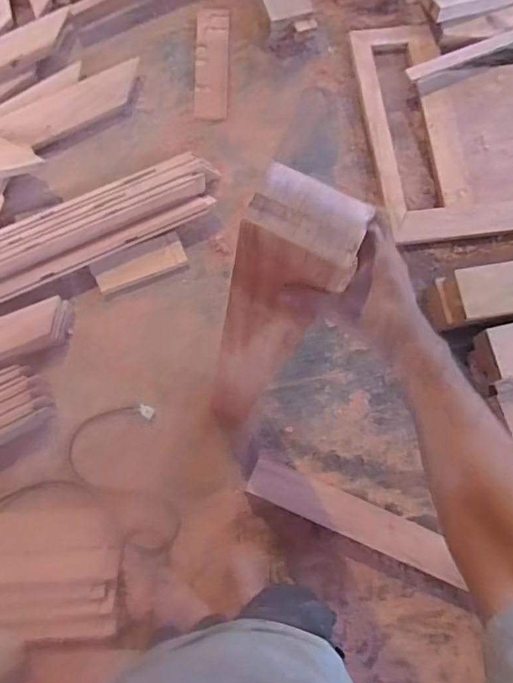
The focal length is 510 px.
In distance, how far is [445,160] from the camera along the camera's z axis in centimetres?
160.8

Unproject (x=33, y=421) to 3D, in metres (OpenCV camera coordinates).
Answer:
(-0.623, 0.226, 1.367)

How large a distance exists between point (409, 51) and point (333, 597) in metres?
1.632

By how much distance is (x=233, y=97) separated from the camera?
165.9 centimetres

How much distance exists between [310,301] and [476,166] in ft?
4.448

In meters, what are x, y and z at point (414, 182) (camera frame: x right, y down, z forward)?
(0.469, -0.468, 1.586)

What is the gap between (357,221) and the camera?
1.458 feet

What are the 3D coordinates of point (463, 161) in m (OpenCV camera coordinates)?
(0.619, -0.535, 1.609)

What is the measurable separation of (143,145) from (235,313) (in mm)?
1169

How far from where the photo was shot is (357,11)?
177.3cm

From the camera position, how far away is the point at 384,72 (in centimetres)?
168.4

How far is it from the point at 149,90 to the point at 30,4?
458 mm

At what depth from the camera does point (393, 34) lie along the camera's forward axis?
1.691 m

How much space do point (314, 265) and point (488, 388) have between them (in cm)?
112.0

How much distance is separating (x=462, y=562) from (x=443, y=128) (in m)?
1.525

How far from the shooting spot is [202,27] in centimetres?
169.3

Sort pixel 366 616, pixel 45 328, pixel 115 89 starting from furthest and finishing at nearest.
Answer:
pixel 115 89 → pixel 45 328 → pixel 366 616

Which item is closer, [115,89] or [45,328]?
[45,328]

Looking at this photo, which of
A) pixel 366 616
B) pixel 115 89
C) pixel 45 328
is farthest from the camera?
pixel 115 89

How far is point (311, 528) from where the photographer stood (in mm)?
1325

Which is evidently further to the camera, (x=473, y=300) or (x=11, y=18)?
(x=11, y=18)

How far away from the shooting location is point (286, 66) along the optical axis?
1.691 m

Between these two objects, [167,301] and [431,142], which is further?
[431,142]
